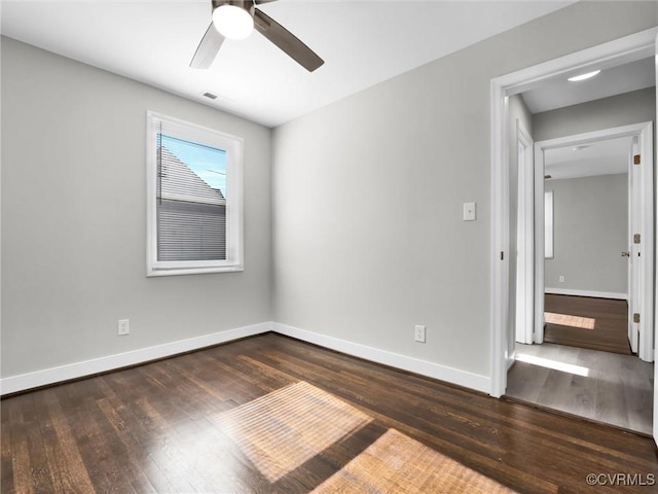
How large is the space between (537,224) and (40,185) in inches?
176

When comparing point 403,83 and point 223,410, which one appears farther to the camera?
point 403,83

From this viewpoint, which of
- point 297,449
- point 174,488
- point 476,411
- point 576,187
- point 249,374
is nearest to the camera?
point 174,488

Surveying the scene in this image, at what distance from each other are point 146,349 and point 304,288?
5.25ft

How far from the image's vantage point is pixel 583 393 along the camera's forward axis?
2234 mm

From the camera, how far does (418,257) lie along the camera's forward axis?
2627mm

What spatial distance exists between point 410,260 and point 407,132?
1.08 meters

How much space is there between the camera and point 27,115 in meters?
2.31

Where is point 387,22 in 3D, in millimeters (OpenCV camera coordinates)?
(378, -1461, 2094)

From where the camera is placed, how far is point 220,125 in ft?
11.4

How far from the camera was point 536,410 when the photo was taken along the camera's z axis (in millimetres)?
2027

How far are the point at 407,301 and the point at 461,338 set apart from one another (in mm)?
497

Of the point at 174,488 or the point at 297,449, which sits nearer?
the point at 174,488

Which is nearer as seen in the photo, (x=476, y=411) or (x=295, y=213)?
(x=476, y=411)

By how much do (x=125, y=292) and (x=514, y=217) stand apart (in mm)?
3435

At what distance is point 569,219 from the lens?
7.00 m

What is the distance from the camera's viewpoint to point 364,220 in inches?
119

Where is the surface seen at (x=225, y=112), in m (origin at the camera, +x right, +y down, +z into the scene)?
(-1.13, -1.47, 3.52)

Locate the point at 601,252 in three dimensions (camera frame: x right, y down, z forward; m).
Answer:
(5.60, 0.12, 6.60)

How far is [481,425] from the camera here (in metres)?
1.84

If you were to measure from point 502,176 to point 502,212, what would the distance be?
0.81 feet

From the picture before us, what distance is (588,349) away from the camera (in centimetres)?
321

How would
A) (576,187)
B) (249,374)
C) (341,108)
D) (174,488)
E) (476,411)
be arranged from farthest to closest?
(576,187) → (341,108) → (249,374) → (476,411) → (174,488)
